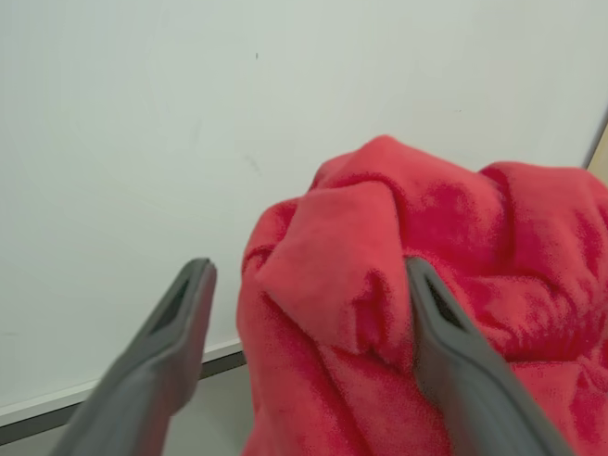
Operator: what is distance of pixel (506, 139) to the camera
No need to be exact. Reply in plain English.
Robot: The depth is 121 cm.
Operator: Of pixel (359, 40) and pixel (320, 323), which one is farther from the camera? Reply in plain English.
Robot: Pixel (359, 40) is deeper.
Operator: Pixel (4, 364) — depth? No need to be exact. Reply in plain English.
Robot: That's 61 cm.
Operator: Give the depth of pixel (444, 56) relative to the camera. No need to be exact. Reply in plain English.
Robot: Depth: 92 cm.
